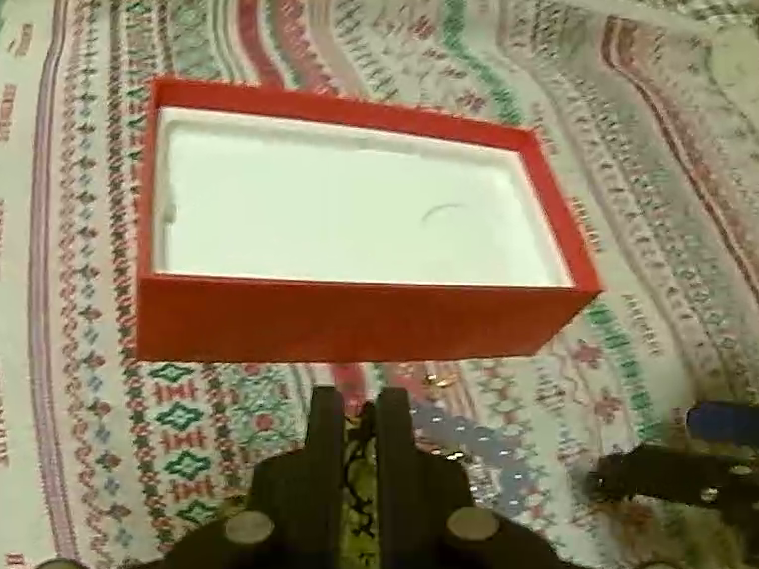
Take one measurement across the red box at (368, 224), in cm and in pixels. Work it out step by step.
Physical size ≈ 10.8 cm
Edges: (366, 363), (371, 103)
Size in pixels = √((371 - 366)² + (363 - 103)²) = 260 px
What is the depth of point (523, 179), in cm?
27.9
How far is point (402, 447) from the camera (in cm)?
10.1
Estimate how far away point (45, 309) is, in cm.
20.5
